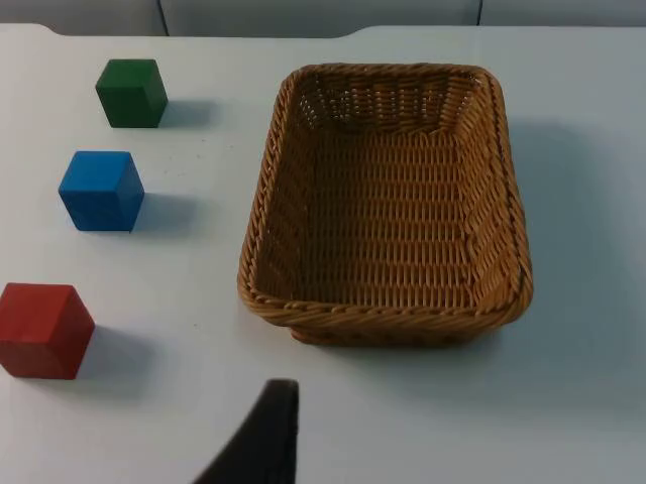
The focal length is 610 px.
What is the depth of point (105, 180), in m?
0.515
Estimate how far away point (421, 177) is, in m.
0.564
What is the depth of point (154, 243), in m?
0.534
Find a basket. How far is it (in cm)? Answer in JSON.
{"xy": [384, 212], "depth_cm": 53.7}
